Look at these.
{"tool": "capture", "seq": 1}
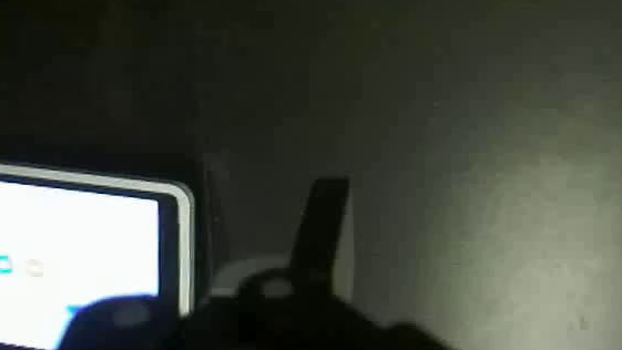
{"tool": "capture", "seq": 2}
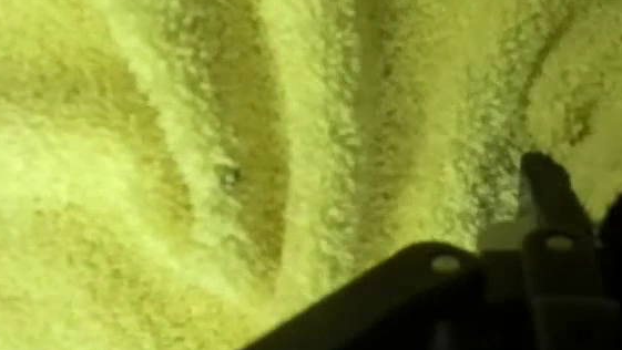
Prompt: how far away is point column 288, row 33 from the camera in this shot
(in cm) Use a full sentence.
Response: The camera sees point column 288, row 33 at a depth of 16.6 centimeters.

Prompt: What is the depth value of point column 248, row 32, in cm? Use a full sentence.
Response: Seen from the camera, point column 248, row 32 lies at a depth of 17.1 centimeters.

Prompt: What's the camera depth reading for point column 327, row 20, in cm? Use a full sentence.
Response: From the viewpoint of this photo, point column 327, row 20 is 16.3 centimeters away.

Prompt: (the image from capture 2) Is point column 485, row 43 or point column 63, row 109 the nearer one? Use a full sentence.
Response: Between point column 485, row 43 and point column 63, row 109, the lens is nearest to point column 485, row 43.

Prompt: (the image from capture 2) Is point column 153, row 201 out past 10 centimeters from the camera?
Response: yes

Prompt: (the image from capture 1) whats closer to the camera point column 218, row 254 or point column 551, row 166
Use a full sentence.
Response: Of point column 218, row 254 and point column 551, row 166, the shallower in depth is point column 551, row 166.

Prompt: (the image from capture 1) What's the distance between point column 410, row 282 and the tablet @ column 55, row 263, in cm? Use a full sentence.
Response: In the real scene, point column 410, row 282 and the tablet @ column 55, row 263 are separated by 33.5 centimeters, point to point.

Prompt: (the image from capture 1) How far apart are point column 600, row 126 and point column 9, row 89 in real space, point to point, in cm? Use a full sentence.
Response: Measured point to point, point column 600, row 126 and point column 9, row 89 are 52.9 centimeters apart.

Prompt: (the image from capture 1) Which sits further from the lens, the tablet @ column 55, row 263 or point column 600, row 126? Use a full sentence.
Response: Comparing the tablet @ column 55, row 263 and point column 600, row 126, the more distant object is the tablet @ column 55, row 263.

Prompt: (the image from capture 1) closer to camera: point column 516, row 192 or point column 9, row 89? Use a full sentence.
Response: Depth-wise, of point column 516, row 192 and point column 9, row 89, the nearer is point column 516, row 192.

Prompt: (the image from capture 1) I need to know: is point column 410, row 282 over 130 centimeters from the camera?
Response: no

